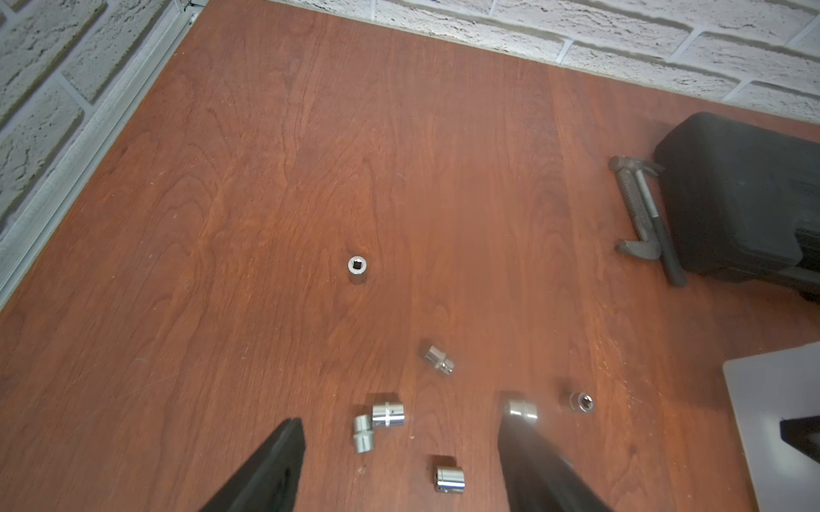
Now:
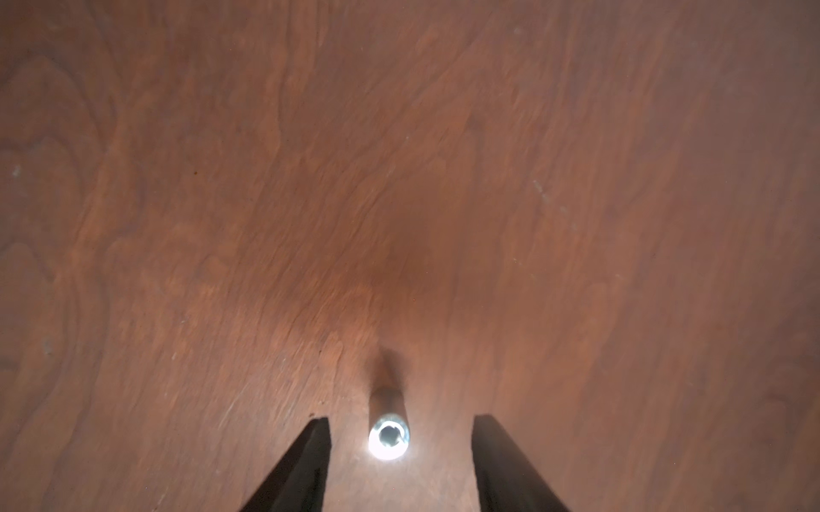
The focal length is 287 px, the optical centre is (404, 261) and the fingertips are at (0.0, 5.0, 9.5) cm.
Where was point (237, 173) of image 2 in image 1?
[270, 197]
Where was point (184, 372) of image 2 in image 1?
[254, 281]
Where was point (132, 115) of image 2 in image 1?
[224, 186]
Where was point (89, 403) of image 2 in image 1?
[207, 307]
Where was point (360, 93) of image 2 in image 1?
[317, 160]
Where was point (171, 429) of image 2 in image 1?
[249, 310]
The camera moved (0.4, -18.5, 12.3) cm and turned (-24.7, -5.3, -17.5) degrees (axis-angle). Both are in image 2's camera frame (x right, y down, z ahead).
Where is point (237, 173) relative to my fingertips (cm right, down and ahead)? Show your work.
Match in image 1: (270, 197)
Lens distortion: small
With the camera's turn undone = (270, 197) rotated by (24.7, 5.3, 17.5) degrees = (323, 4)
Disparity in y = 4 − 173 = -169 px
Pixels from centre = 4 − 261 = -257 px
Depth = (focal length × move down − pixels from centre × move ahead) ÷ disparity = (287 × (-18.5) − (-257) × 12.3) ÷ (-169) = (-5309.5 − (-3161.1)) ÷ (-169) = -2148.4 ÷ (-169) = 12.7 cm
Right of the camera ≈ -7.4 cm
Down from the camera ≈ -3.7 cm
From the fingertips = (right, down, depth) − fingertips = (-7.4, -3.7, 12.7) − (0.0, 5.0, 9.5) = (-7.4, -8.7, 3.2) cm
Would the fingertips close on that exact spot? no
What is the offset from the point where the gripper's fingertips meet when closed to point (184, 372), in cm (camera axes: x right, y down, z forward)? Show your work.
Match in image 1: (254, 281)
Lens distortion: small
With the camera's turn undone = (254, 281) rotated by (24.7, 5.3, 17.5) degrees = (294, 110)
Disparity in y = 110 − 372 = -262 px
Pixels from centre = 110 − 261 = -151 px
Depth = (focal length × move down − pixels from centre × move ahead) ÷ disparity = (287 × (-18.5) − (-151) × 12.3) ÷ (-262) = (-5309.5 − (-1857.3)) ÷ (-262) = -3452.2 ÷ (-262) = 13.2 cm
Right of the camera ≈ -10.1 cm
Down from the camera ≈ 4.8 cm
From the fingertips = (right, down, depth) − fingertips = (-10.1, 4.8, 13.2) − (0.0, 5.0, 9.5) = (-10.1, -0.2, 3.7) cm
Would the fingertips close on that exact spot? no
